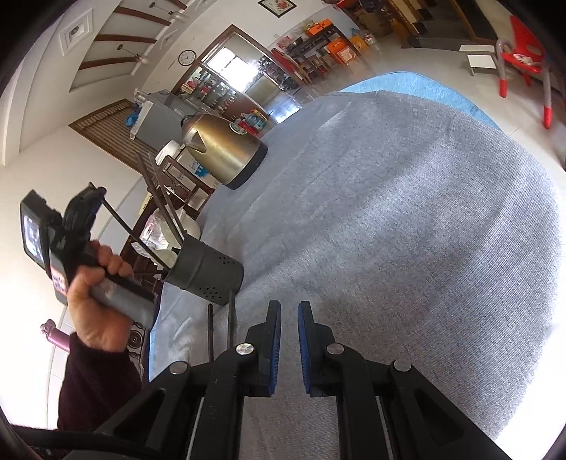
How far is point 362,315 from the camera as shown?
0.15m

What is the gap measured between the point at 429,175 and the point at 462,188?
0.04 m

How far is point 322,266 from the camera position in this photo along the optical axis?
20.6 centimetres

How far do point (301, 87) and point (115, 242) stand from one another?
402.8 cm

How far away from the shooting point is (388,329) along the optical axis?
0.434 ft

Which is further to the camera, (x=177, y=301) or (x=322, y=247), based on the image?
(x=177, y=301)

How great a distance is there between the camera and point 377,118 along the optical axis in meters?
0.24

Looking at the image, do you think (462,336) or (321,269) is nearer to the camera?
(462,336)

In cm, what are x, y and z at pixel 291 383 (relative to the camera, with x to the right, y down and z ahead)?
(0.4, 11.6, 16.4)

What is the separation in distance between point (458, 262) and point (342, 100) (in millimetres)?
386

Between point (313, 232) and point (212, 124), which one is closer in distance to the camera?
point (313, 232)

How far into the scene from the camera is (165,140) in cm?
230.6

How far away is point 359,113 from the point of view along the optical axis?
278 mm

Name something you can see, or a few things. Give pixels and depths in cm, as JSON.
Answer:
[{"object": "dark perforated utensil holder", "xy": [205, 271], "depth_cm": 26.4}, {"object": "brass electric kettle", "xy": [223, 149], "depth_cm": 45.3}, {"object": "grey cloth", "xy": [389, 212], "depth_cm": 17.5}]

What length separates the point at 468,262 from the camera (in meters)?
0.11

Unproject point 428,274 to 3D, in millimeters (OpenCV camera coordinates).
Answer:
(99, 17, 129)

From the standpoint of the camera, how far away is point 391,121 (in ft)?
0.72

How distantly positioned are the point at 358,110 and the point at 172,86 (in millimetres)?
4630
